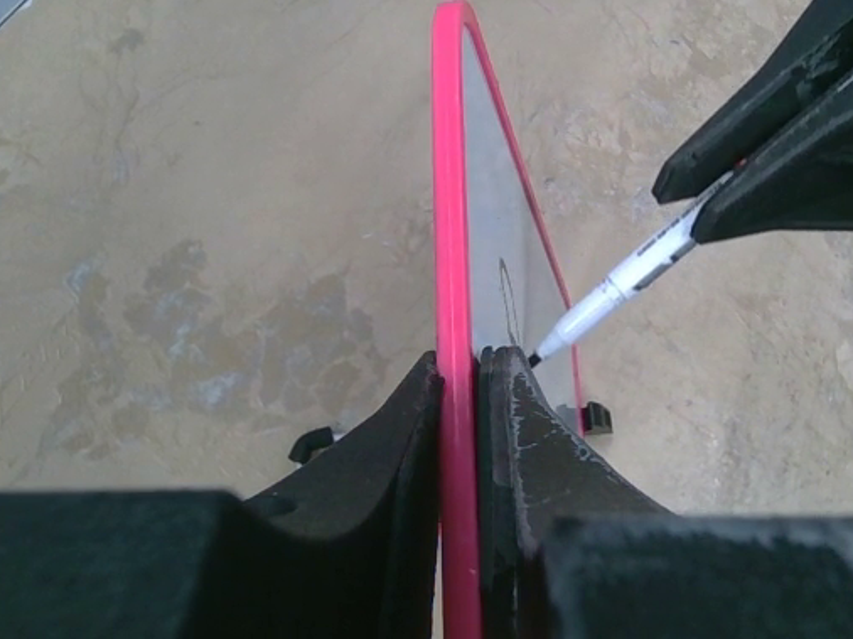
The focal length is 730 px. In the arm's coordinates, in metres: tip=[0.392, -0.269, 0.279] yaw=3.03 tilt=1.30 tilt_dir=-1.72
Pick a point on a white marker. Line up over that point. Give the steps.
White marker: pixel (665, 248)
Where the gripper would land: (476, 361)
Gap right in the picture ≈ 0.052 m
Gap up in the picture ≈ 0.040 m
Picture right, in the arm's axes = (cos(yaw), sin(yaw)) = (cos(3.03), sin(3.03)) = (-0.994, 0.111)
Picture up, in the arm's axes = (-sin(yaw), cos(yaw)) = (-0.111, -0.994)
Move = gap right × picture right + gap up × picture up = 0.052 × (-0.994, 0.111) + 0.040 × (-0.111, -0.994) = (-0.056, -0.034) m
Goal = tip + move = (0.392, -0.269) + (-0.056, -0.034) = (0.336, -0.303) m
Length of the move = √((-0.056)² + (-0.034)²) = 0.066 m
Lined up already (within 0.02 m)? 0.066 ≥ 0.02, so no
